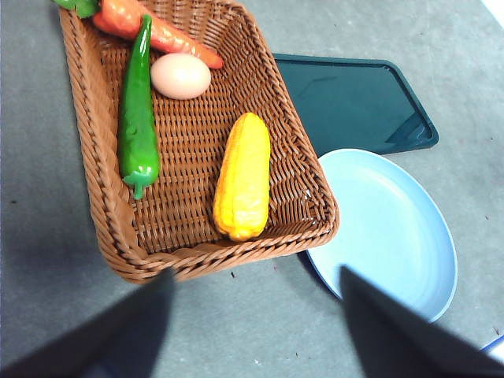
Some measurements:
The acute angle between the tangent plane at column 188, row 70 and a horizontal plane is 22°.
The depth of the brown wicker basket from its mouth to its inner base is 5.7 centimeters.
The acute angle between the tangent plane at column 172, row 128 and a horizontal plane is 6°.
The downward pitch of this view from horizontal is 54°.
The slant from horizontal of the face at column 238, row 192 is 16°.
